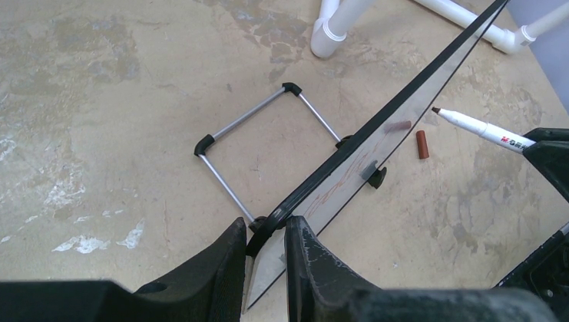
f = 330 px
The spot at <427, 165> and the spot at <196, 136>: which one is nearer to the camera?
the spot at <196, 136>

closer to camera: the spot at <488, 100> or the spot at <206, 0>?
the spot at <206, 0>

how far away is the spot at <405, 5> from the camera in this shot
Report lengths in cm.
54.7 cm

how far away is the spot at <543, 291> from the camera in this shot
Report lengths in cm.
44.9 cm

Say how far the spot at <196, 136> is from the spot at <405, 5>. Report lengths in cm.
42.4 cm

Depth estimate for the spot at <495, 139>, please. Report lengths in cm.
19.8 cm

